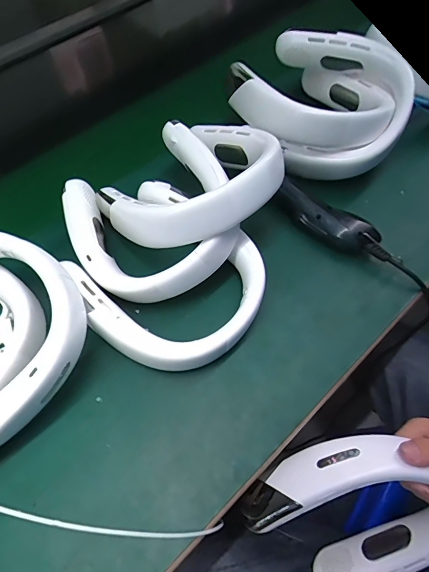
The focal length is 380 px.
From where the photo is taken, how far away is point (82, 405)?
375mm

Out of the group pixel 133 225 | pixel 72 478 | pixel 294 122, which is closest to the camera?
pixel 72 478

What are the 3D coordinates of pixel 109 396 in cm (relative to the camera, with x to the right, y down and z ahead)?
(-10.6, 11.2, 37.9)

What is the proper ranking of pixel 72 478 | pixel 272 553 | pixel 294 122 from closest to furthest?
1. pixel 72 478
2. pixel 294 122
3. pixel 272 553

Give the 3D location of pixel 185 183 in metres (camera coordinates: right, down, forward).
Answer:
(-0.038, -0.132, 0.484)

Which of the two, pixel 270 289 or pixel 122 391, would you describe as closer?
pixel 122 391

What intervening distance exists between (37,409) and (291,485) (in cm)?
25.3

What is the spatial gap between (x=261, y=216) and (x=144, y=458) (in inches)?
12.39

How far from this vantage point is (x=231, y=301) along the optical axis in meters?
0.417

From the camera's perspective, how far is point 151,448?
35.7 centimetres

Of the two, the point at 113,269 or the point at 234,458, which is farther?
the point at 113,269

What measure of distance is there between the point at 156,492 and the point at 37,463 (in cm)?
11.4

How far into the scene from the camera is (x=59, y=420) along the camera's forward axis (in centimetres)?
36.8

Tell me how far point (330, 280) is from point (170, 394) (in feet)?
0.742

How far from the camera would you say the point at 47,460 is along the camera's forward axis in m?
0.351

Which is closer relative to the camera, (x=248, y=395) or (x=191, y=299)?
(x=248, y=395)

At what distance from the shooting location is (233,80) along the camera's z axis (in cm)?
52.5

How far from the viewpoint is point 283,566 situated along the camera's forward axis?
1.601 feet

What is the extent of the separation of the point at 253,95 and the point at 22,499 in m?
0.499

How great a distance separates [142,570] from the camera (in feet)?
1.025

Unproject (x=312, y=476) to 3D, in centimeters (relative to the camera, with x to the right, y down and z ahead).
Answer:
(9.5, 18.5, 36.4)

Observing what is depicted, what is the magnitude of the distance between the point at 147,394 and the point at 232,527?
0.923 ft

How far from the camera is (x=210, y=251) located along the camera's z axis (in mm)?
379
